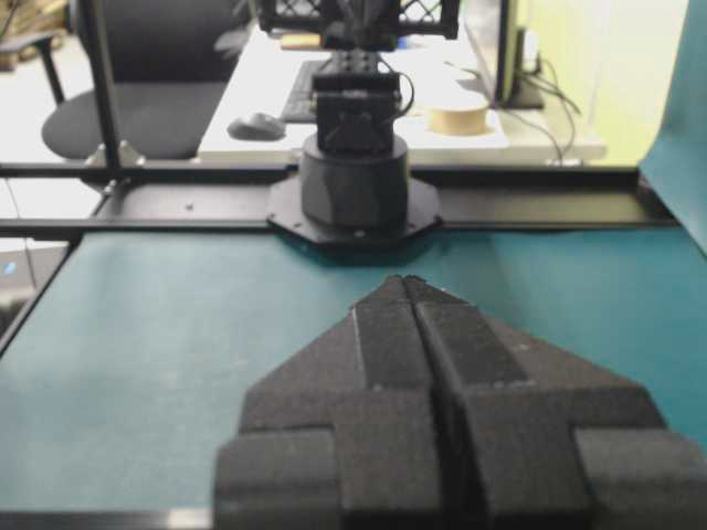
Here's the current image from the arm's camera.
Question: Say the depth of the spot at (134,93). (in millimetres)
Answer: It's roughly 1852 millimetres from the lens.

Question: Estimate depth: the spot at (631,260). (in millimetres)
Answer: It's 548 millimetres away.

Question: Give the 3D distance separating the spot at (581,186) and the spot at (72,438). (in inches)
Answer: Roughly 19.5 inches in a straight line.

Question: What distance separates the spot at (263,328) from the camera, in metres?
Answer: It's about 0.490 metres away.

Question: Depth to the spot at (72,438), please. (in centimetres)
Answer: It's 40.2 centimetres away.

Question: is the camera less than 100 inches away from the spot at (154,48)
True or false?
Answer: True.

